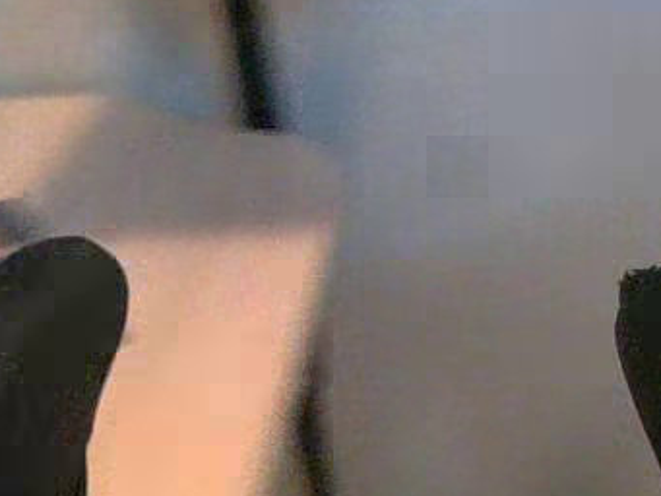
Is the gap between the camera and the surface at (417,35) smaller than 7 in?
no
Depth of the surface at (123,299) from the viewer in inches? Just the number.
3.9
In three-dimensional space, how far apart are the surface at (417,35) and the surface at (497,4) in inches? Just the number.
1.7
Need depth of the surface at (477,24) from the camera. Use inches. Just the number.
16.5
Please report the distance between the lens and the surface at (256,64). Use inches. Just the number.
16.0
